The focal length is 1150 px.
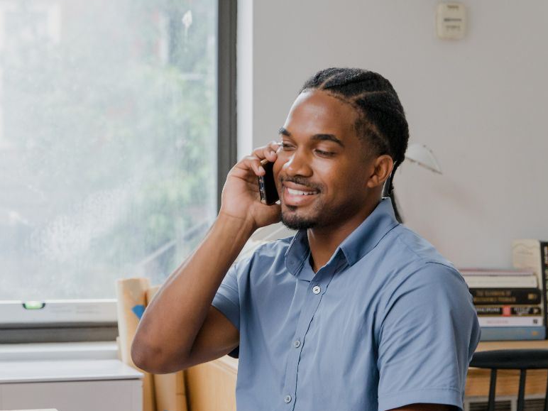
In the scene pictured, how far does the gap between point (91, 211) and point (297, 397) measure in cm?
193

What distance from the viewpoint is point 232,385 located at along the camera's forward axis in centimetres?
300

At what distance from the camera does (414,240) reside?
1.82m

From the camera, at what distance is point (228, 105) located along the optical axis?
3.70 meters

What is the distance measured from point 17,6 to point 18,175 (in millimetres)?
536

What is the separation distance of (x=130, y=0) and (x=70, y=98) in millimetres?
373

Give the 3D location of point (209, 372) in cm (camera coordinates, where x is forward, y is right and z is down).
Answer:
(319, -18, 46)

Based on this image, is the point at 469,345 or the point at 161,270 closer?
the point at 469,345

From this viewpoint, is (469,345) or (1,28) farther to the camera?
(1,28)

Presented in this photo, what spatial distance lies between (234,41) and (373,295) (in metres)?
2.08

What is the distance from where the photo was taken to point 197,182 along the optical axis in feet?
12.2

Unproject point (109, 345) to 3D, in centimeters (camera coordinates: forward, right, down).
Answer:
(353, -51, 43)

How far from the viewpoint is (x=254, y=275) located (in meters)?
2.01

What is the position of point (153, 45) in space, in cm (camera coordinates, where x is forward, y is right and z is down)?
(367, -39, -52)

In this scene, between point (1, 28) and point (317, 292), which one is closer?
point (317, 292)

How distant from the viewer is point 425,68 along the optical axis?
3.67 m

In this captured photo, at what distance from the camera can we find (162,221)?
3.68 meters

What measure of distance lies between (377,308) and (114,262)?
2.01 metres

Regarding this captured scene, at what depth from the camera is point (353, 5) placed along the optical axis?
11.8 ft

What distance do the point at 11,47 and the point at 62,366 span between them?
103 centimetres

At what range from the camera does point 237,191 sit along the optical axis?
6.69ft
